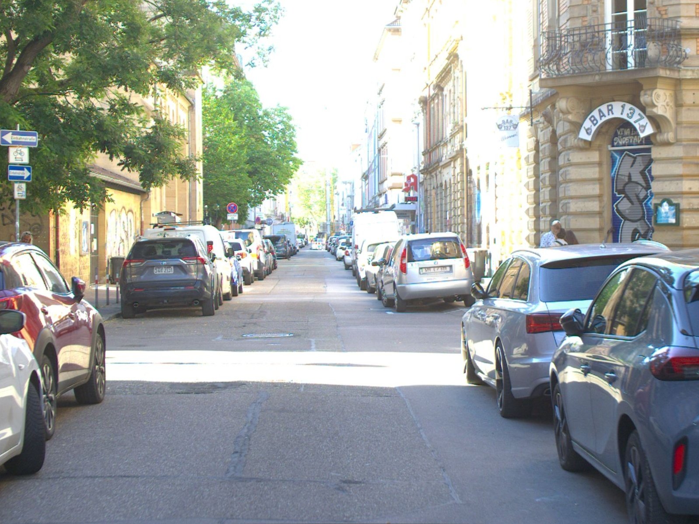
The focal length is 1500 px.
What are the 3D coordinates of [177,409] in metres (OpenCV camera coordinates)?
(-1.54, 1.31, 13.42)

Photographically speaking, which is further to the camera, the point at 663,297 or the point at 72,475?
the point at 72,475

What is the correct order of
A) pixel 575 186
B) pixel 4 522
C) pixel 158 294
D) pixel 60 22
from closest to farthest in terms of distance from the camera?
pixel 4 522 → pixel 60 22 → pixel 158 294 → pixel 575 186

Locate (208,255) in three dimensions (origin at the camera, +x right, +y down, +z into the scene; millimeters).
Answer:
(-2775, -135, 29656)

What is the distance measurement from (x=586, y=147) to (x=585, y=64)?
1716mm

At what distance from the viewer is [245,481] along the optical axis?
30.0ft

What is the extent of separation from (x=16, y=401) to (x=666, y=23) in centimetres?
2310

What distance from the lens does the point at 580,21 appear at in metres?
31.7

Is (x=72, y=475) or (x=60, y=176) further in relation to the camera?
(x=60, y=176)

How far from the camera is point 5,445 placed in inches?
330

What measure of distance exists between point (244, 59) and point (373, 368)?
2119cm

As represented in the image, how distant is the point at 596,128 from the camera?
1204 inches

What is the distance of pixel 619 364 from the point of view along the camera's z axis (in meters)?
7.43

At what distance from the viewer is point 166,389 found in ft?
50.1

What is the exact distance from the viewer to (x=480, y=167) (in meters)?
54.3

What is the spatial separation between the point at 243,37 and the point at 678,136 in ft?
34.4

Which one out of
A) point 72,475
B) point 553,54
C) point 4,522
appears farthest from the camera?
point 553,54

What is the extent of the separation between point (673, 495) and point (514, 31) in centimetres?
3772

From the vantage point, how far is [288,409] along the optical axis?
43.3 feet

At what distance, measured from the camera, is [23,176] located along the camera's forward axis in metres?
31.0

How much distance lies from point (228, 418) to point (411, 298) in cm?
1934

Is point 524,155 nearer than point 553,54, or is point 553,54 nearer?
point 553,54

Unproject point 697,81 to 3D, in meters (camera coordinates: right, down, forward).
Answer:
(6.80, -3.51, 29.35)
